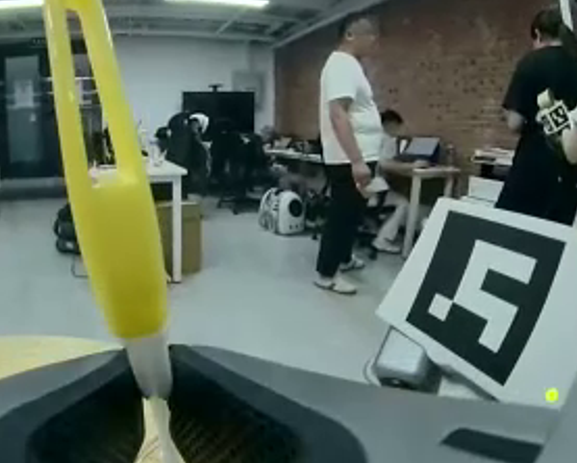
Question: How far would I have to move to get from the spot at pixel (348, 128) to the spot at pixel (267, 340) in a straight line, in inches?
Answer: 44.7

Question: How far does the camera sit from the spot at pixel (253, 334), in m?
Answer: 1.617

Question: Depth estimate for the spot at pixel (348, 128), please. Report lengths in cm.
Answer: 166.1

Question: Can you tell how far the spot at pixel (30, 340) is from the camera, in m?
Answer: 0.289

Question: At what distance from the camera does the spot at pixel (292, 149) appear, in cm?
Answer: 427.7

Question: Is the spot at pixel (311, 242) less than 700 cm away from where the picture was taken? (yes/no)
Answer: Yes.

